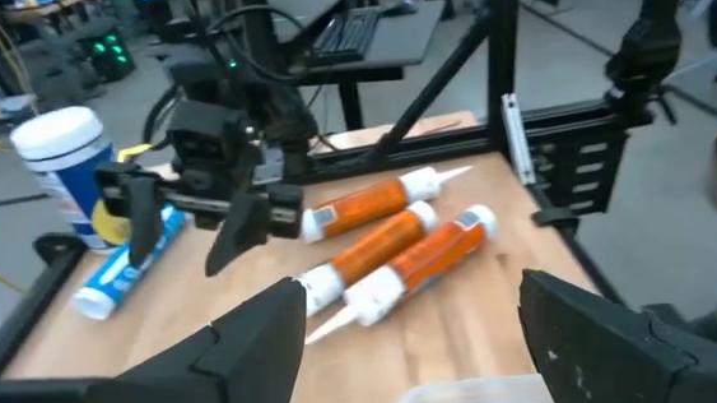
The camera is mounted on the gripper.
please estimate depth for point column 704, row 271 Somewhere near 150.1 centimeters.
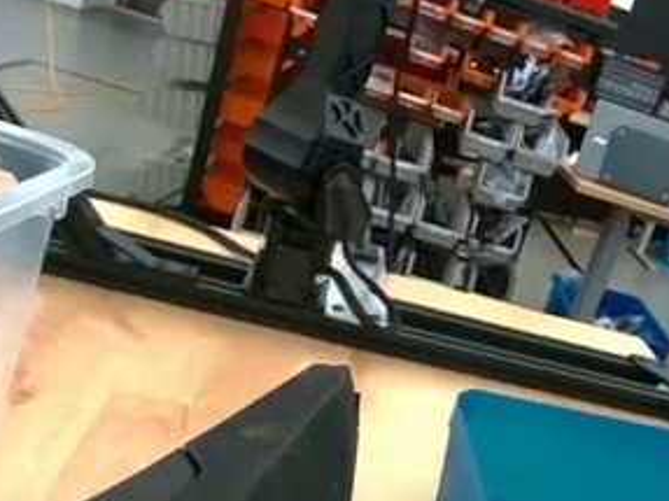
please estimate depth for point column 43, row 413 Somewhere near 42.9 centimeters.
